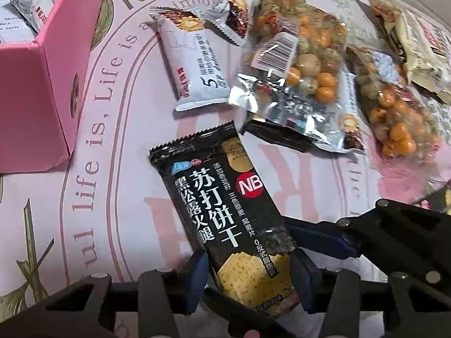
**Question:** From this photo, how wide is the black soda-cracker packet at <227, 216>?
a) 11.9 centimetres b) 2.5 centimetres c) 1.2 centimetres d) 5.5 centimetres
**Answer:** d)

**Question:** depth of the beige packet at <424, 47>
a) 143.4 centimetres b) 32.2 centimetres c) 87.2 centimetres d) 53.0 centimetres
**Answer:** b)

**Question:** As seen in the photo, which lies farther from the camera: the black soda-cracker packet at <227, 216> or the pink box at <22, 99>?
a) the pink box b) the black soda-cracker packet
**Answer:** b)

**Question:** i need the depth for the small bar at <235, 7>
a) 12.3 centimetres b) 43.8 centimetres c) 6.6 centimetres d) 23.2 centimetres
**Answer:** d)

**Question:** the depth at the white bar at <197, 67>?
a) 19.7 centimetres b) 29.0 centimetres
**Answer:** a)

